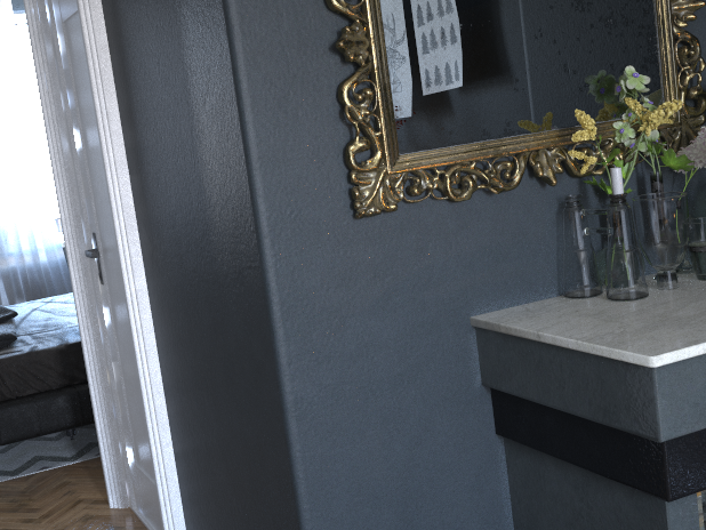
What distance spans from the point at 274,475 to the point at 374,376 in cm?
34

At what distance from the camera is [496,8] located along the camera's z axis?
7.91ft

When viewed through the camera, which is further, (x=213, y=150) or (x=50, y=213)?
(x=50, y=213)

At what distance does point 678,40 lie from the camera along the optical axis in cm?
264

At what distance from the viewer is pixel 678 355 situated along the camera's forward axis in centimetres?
195

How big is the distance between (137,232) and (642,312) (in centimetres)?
162

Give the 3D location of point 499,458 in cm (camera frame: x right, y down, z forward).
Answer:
(36, 48, 254)

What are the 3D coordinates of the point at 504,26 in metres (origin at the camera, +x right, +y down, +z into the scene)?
(0.36, -0.57, 2.43)

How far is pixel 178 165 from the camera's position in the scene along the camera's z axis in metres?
2.67

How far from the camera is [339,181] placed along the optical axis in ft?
7.50

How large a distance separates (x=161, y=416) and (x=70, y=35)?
149 centimetres

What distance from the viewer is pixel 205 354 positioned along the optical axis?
2.77m

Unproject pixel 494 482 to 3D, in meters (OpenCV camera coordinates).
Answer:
(0.35, 0.54, 2.53)

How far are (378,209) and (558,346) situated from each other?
0.49 meters

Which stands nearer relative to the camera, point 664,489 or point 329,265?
point 664,489

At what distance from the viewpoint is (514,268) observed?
8.25 ft

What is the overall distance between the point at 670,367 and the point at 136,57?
66.8 inches

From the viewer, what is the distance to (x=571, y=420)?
2.23 metres

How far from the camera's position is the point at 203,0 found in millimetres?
2258

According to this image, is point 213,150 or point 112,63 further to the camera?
point 112,63

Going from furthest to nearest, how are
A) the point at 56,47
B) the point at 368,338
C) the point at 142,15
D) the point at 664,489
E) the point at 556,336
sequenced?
the point at 56,47
the point at 142,15
the point at 368,338
the point at 556,336
the point at 664,489

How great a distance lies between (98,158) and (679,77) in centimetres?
204

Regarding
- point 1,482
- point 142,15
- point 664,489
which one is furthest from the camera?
point 1,482
